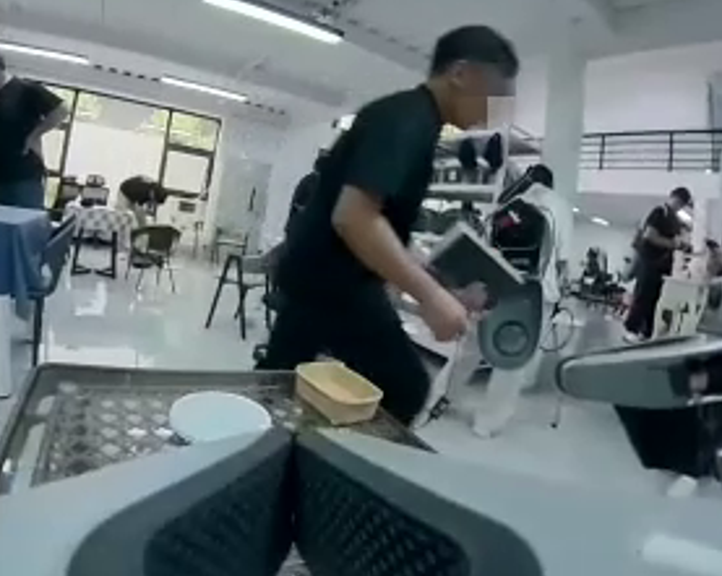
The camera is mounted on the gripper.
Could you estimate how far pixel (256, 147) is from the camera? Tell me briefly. Close to 5.00 meters.
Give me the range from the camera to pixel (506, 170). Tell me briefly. About 2.77 meters.
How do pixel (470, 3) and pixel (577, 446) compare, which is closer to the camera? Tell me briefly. Pretty sure it's pixel (577, 446).
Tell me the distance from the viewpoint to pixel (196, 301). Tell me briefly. It's about 3.70 meters away.
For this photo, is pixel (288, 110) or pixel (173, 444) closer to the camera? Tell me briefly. That would be pixel (173, 444).
